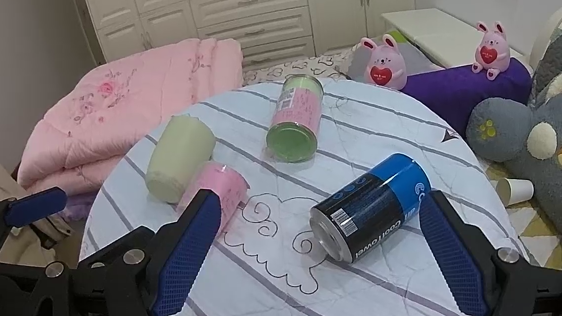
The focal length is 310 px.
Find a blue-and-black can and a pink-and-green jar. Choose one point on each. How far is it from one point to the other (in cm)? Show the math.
Blue-and-black can: pixel (371, 205), depth ≈ 26.1 cm
Pink-and-green jar: pixel (297, 119), depth ≈ 38.4 cm
Gap in the image plane ≈ 10.5 cm
Depth gap = 38.4 − 26.1 = 12.3 cm
Straight-line distance = √(gap in the image plane² + depth gap²) = √(10.5² + 12.3²) = 16.2 cm
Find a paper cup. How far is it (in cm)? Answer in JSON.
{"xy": [515, 189], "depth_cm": 61.6}
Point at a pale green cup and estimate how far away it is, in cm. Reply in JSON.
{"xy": [180, 159], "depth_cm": 36.0}
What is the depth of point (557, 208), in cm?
52.7
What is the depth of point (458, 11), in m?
1.575
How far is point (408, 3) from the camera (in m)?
2.121
